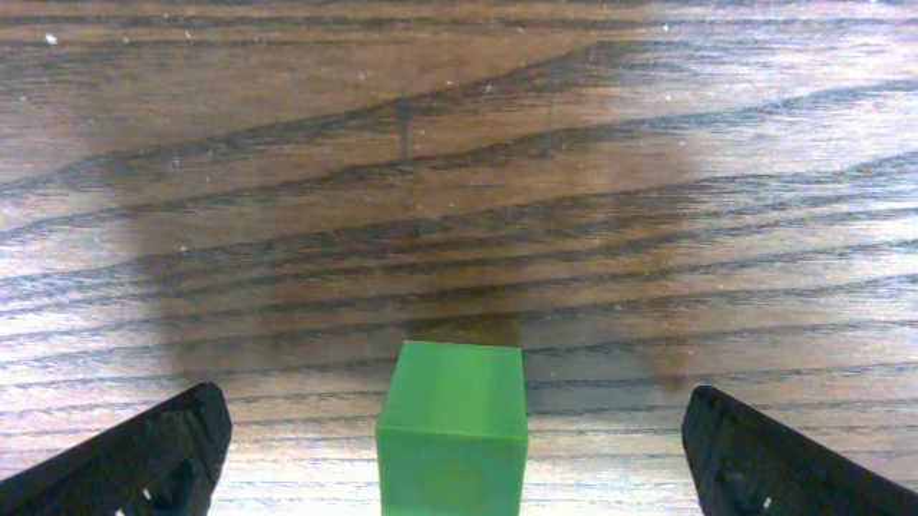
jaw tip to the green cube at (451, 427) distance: 21 mm
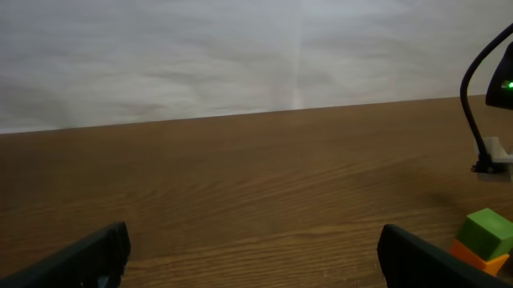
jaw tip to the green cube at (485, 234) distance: 230 mm
